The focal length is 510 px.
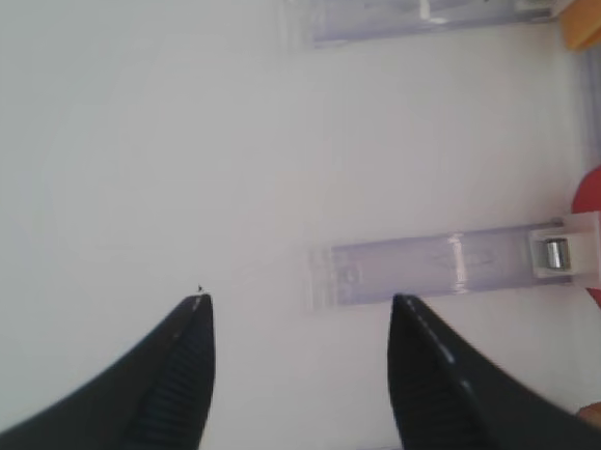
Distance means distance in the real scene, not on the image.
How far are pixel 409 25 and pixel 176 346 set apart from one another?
0.256 metres

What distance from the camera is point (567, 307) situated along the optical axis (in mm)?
287

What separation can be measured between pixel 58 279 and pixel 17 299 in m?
0.026

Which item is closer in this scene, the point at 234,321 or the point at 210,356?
the point at 210,356

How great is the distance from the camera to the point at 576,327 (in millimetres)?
286

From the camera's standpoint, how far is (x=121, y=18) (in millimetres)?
293

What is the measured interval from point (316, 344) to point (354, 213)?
77mm

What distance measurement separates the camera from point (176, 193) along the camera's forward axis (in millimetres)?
292

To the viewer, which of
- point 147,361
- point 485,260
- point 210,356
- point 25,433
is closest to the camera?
point 25,433

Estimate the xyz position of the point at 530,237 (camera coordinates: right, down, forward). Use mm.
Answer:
(127, 7, 284)

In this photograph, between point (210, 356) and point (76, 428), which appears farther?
point (210, 356)

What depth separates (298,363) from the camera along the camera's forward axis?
29.1 centimetres

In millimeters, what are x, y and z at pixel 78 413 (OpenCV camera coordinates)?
(-30, 26, 72)

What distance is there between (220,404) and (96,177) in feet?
0.483

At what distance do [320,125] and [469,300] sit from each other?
13.0 cm

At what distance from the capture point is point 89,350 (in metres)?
0.294

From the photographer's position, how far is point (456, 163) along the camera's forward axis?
0.950 ft

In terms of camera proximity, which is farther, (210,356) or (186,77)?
(186,77)

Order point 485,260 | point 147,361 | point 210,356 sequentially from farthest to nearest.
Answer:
point 485,260 → point 210,356 → point 147,361

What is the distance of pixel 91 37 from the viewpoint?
0.961ft

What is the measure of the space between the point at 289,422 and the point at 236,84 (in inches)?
7.63

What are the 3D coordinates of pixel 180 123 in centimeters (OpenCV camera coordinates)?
(-7.0, -5.9, 29.2)

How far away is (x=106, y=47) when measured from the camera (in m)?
0.293
